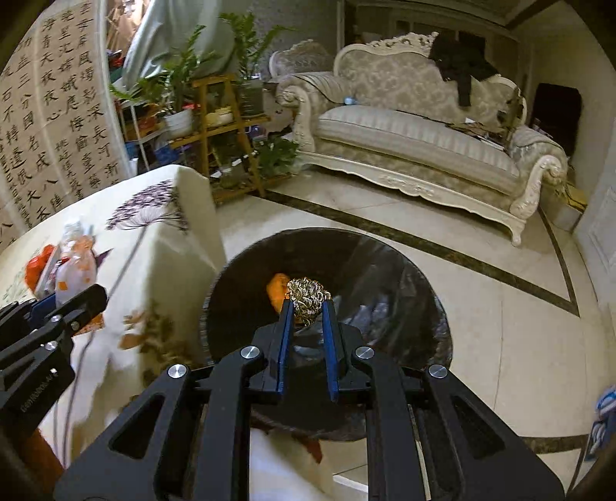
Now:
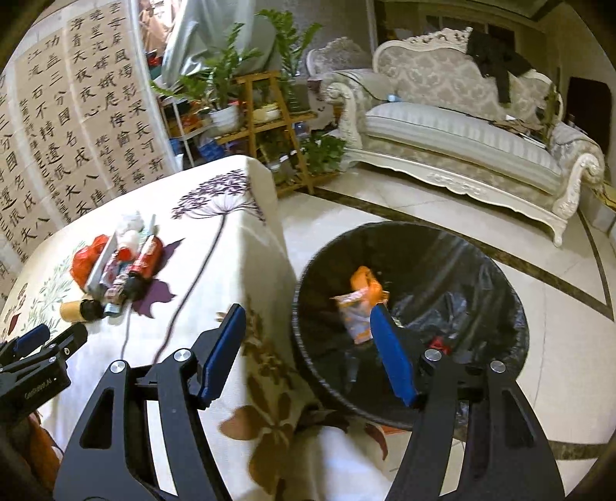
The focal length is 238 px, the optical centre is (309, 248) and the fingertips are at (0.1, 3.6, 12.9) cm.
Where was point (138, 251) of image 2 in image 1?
[76, 261]
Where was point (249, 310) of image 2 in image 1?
[153, 313]
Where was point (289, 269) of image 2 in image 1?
[213, 275]
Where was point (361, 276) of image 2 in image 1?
[277, 284]
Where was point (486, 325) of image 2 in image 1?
[408, 333]
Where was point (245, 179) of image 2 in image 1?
[171, 190]
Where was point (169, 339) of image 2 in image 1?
[92, 340]
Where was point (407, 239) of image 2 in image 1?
[327, 244]
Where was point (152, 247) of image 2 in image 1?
[88, 256]
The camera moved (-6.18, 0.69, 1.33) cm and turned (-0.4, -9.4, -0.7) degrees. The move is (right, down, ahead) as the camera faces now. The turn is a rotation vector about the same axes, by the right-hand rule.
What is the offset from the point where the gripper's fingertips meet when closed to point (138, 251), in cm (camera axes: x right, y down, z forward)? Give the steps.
Match in image 1: (76, 261)
Lens distortion: too large to triangulate
Estimated depth ≈ 22.2 cm
Right of the camera ≈ -19.6 cm
Down from the camera ≈ 0.3 cm
From the fingertips = (right, down, depth) − fingertips = (-19.6, 0.3, 22.2) − (0.1, 3.6, 12.9) = (-19.7, -3.3, 9.3) cm
Between the fingers? no
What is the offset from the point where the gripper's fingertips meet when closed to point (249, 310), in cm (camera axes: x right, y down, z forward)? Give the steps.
Match in image 1: (153, 313)
Lens distortion: too large to triangulate
Estimated depth ≈ 18.2 cm
Right of the camera ≈ -4.8 cm
Down from the camera ≈ 4.9 cm
From the fingertips = (right, down, depth) − fingertips = (-4.8, 4.9, 18.2) − (0.1, 3.6, 12.9) = (-4.9, 1.3, 5.3) cm
Between the fingers? no
